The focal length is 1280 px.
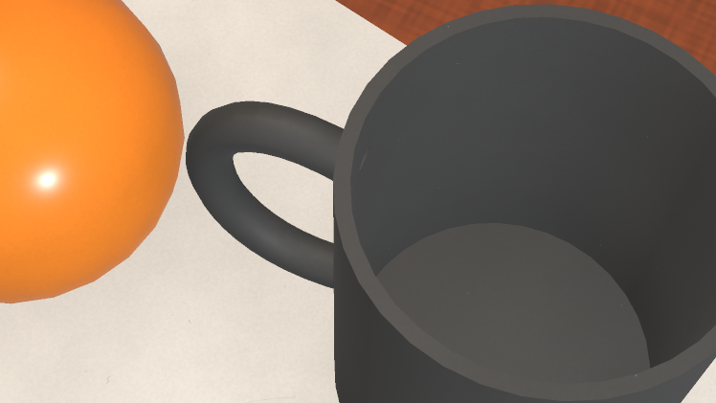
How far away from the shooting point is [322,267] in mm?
290

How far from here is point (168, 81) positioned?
0.947 feet

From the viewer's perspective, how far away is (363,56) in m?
0.347

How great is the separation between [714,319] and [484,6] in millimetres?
435

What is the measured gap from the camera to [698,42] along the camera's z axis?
2.130ft

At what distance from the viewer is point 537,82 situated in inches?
10.30

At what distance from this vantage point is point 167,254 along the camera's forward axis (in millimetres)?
320

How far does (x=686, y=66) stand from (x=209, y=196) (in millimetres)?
104

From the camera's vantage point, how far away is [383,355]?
0.750 ft

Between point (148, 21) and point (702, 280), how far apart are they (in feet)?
0.555

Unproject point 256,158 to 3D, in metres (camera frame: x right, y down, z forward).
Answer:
(-0.026, -0.011, 0.332)

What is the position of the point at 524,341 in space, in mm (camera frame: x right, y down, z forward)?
(40, 33, 306)

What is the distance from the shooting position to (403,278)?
0.313 metres

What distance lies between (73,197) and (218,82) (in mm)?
86

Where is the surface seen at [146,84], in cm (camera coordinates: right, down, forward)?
(-4.5, -2.5, 27.7)

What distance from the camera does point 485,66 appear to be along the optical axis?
25.4 centimetres

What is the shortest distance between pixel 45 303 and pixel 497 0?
0.397m

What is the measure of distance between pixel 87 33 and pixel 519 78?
0.297 ft
